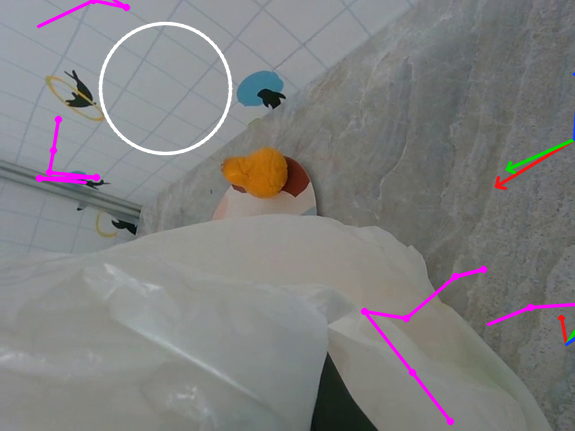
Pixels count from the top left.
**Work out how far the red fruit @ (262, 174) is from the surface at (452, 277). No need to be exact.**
About 25 cm

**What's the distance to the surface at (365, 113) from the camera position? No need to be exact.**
About 41 cm

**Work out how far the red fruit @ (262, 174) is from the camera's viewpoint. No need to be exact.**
About 44 cm

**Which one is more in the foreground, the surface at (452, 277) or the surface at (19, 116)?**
The surface at (452, 277)

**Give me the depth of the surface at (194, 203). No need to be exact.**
About 69 cm

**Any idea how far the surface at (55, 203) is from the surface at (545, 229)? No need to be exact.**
About 95 cm

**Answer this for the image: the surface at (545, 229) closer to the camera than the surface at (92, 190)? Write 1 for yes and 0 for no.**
1

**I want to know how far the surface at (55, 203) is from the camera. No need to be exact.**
About 84 cm

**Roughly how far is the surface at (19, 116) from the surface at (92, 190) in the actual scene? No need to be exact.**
About 27 cm

